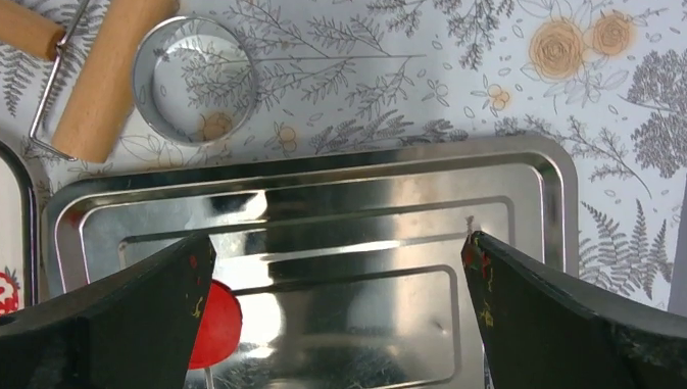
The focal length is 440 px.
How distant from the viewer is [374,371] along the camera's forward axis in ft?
1.029

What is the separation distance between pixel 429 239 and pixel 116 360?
242 millimetres

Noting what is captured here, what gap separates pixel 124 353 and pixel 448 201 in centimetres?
24.4

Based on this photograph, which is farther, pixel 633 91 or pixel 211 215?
pixel 633 91

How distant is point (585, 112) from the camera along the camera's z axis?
30.7cm

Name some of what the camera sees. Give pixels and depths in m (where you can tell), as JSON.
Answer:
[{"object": "steel tray", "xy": [362, 194], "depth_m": 0.295}, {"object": "crimson disc", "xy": [221, 317], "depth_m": 0.288}, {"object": "ring cutter", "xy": [193, 81]}, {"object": "wooden hand roller", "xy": [101, 71], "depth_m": 0.241}]

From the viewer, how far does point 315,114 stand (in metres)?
0.285

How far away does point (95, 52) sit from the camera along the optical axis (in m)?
0.241

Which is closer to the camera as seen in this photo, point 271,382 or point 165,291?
point 165,291

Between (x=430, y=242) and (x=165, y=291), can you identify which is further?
(x=430, y=242)

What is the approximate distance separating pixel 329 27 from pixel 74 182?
187 mm

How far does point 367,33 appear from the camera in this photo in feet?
0.925

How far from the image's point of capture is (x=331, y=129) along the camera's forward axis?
0.943 feet

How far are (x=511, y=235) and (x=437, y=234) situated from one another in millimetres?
54

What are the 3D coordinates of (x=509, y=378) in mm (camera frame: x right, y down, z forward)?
(42, 46, 112)

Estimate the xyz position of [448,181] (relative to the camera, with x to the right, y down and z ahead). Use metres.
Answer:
(0.071, -0.009, 0.300)

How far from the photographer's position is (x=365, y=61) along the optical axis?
284 millimetres

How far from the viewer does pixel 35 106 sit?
0.867 feet
